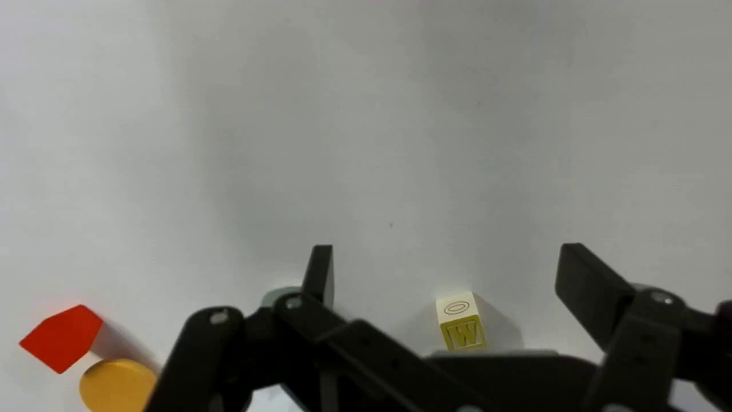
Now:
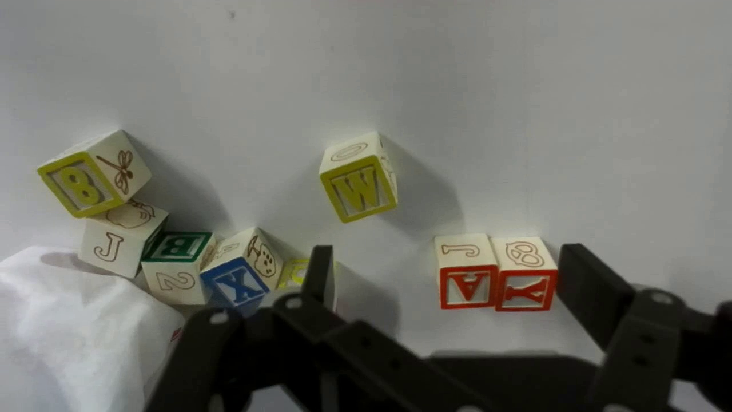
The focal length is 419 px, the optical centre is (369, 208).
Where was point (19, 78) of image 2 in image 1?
[250, 252]
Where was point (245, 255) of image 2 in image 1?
hidden
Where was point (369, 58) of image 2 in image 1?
[473, 251]
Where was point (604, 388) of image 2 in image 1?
on the gripper
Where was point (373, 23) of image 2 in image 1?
[478, 233]
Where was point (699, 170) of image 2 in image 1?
hidden
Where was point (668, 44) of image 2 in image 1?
[662, 253]
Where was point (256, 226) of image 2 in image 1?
hidden
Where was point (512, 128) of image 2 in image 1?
hidden
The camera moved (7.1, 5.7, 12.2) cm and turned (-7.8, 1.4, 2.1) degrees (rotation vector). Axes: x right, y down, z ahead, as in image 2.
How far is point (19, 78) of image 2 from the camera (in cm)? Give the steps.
Match in image 1: (250, 252)
Lens distortion: small
Without the rotation = (250, 252) rotated by (7.8, -1.4, -2.1) degrees = (240, 199)
Shift in x = 240 − 19 = 221 px
Pixels from centre = 240 − 369 = -129 px
Depth = (focal length × move right − pixels from centre × move ahead) ÷ shift = (419 × 7.1 − (-129) × 12.2) ÷ 221 = (2974.9 − (-1573.8)) ÷ 221 = 4548.7 ÷ 221 = 20.6 cm
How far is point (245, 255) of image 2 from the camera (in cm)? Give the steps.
Match in image 1: hidden, so can't triangulate
Estimated depth ≈ 22.1 cm
